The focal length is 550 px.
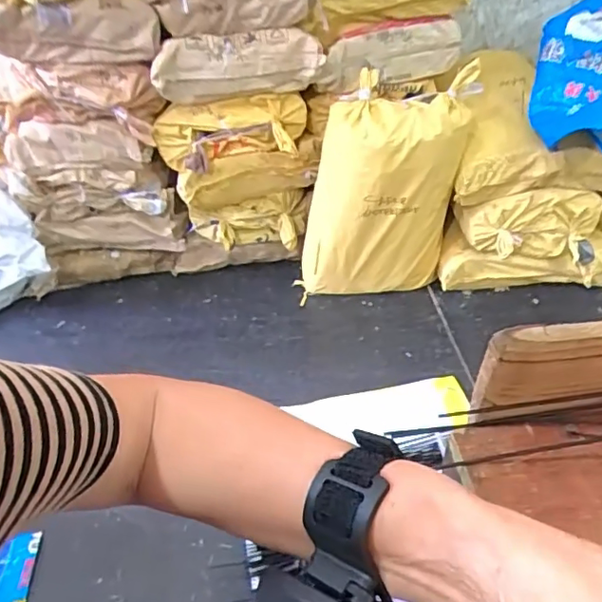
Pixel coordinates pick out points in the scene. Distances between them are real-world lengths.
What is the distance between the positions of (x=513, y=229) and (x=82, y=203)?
50.69 inches

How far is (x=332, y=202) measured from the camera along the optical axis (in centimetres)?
165.7

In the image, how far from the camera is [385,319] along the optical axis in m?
1.719

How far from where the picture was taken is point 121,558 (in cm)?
111.5

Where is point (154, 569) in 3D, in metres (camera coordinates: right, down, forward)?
(-0.291, 0.533, 1.094)

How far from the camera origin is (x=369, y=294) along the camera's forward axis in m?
1.761

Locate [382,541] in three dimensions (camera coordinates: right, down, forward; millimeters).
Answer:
(34, 99, 226)

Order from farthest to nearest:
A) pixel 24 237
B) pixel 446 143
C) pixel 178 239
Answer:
1. pixel 178 239
2. pixel 24 237
3. pixel 446 143

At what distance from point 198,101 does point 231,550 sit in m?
1.174

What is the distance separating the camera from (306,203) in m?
1.766

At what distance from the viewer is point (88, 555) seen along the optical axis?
1.117 metres

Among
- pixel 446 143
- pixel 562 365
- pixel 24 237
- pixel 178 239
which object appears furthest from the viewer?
pixel 178 239

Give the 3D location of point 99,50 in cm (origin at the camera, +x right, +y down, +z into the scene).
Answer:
(-53.0, -65.8, 144.4)

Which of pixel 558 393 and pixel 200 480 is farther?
pixel 558 393

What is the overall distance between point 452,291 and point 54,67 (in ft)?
4.293

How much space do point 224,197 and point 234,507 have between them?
4.935 ft

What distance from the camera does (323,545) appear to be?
0.815ft

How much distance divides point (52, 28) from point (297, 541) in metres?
1.499

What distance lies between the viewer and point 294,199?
68.91 inches

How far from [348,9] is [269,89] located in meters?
0.300

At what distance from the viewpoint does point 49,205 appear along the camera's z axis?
166.9cm

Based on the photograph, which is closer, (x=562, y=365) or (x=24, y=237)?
(x=562, y=365)
